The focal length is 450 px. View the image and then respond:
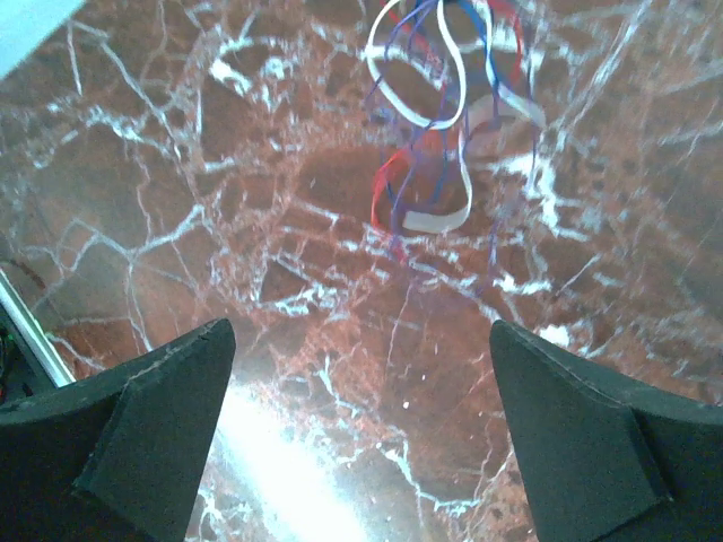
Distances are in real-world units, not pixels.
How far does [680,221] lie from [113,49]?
54.7 centimetres

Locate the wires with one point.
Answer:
(435,124)

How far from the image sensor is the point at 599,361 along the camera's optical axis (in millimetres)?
318

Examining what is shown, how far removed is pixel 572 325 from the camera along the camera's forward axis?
32.6 centimetres

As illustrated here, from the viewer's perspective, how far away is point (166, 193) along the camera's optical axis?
16.09 inches

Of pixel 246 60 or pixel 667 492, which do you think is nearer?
pixel 667 492

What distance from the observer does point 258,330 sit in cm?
36.7

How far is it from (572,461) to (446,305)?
0.838 feet

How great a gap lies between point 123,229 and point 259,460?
243 millimetres

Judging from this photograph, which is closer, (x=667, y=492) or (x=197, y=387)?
(x=667, y=492)

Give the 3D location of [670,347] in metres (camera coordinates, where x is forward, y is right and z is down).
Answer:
(0.312, 0.217, 0.052)

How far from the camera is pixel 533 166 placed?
35.4cm

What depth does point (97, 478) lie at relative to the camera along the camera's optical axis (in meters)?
0.073

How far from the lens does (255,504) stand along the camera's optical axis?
0.340 metres

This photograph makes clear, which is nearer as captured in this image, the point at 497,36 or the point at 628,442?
the point at 628,442

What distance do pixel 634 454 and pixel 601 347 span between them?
283mm

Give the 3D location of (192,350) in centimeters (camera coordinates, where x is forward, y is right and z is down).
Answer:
(11.3, -4.4, 1.9)

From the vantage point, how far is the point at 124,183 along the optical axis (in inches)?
16.50
